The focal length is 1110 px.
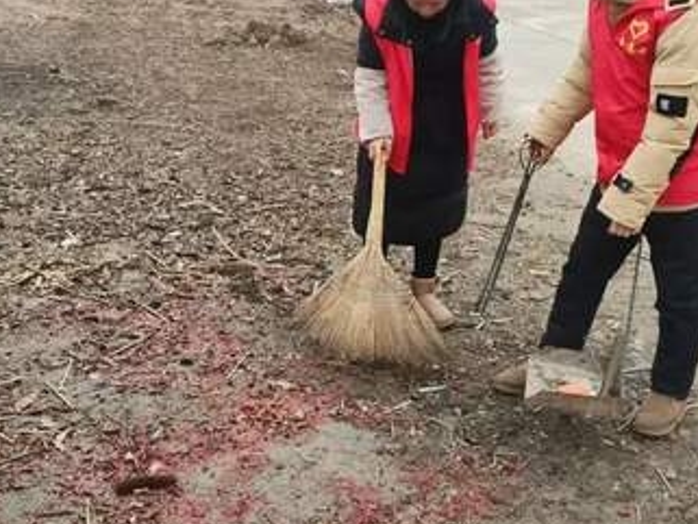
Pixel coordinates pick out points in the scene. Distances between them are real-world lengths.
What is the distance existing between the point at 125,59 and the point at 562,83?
627 cm

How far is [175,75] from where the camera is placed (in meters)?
8.65

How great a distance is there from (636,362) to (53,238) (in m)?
2.48

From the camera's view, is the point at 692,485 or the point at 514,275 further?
the point at 514,275

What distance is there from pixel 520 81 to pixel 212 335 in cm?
625

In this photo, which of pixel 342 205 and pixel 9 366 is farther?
pixel 342 205

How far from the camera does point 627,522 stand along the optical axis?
9.46 feet

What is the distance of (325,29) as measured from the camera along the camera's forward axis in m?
11.8

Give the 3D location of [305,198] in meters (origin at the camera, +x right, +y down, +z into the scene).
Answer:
(-0.22, -0.32, 5.59)

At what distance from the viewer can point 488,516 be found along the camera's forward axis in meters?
2.87

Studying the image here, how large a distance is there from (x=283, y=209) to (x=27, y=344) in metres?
1.91

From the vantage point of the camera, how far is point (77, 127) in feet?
22.1

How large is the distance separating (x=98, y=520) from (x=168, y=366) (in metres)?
0.86

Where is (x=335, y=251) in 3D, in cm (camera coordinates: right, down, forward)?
(-6, -5, 481)

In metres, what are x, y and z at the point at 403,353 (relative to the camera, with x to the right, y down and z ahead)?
(0.18, 0.30, 3.60)

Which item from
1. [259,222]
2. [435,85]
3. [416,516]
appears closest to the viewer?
[416,516]

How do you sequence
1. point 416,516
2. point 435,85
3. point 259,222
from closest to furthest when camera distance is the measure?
point 416,516
point 435,85
point 259,222

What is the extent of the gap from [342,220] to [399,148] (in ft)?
5.60

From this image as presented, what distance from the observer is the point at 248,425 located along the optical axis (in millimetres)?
3232

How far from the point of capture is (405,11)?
3265 millimetres

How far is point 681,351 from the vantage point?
3196 millimetres

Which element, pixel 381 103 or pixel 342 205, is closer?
pixel 381 103

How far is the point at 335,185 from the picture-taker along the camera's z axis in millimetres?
5881
